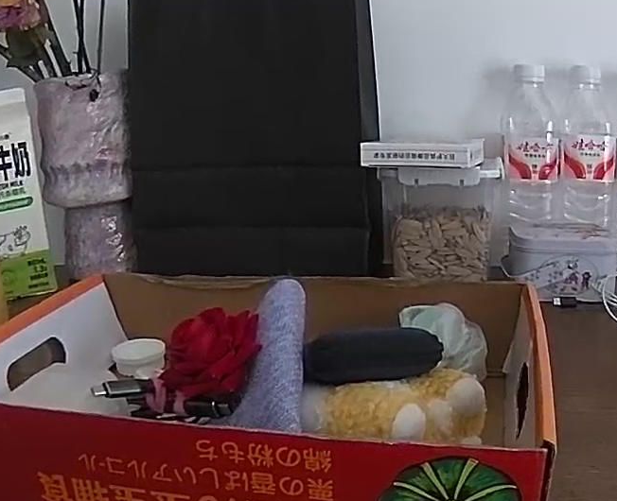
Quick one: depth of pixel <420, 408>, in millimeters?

321 millimeters

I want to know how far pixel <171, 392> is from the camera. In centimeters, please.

38.4 centimeters

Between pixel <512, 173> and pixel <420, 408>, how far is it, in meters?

0.443 meters

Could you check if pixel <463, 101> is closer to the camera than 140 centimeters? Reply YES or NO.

YES

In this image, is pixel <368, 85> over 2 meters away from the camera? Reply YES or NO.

NO

